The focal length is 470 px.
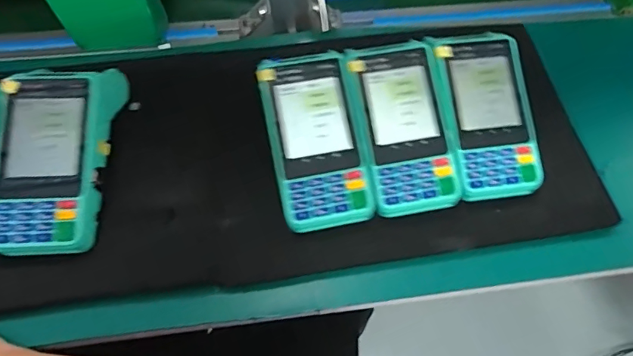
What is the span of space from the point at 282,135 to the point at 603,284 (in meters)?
1.137

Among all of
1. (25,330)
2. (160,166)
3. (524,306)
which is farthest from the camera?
(524,306)

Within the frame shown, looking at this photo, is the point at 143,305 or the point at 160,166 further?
the point at 160,166

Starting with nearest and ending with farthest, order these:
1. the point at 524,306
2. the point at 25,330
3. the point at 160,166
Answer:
the point at 25,330
the point at 160,166
the point at 524,306

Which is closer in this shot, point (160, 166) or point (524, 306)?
point (160, 166)

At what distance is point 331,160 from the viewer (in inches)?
15.49

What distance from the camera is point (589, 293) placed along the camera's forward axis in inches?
44.82

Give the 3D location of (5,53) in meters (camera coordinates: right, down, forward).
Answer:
(-0.329, -0.133, 0.527)

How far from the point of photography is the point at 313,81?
1.340 ft

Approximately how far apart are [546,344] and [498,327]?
11.5 cm

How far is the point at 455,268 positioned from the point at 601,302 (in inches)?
39.05

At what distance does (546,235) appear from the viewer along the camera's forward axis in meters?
0.396

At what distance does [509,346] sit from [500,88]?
0.889 meters

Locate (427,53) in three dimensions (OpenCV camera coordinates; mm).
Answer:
(101, -112, 412)

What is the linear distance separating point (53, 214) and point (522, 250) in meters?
0.384

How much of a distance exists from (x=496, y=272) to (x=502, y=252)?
1.9 centimetres

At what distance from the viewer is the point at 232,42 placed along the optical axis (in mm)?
524

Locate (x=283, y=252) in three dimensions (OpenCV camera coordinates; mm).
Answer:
(-27, 62, 393)

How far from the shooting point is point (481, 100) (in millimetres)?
409

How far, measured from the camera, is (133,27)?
50.8cm

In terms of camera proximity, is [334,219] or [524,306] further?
[524,306]

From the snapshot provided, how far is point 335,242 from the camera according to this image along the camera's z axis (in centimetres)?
39.7

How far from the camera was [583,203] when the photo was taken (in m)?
0.404
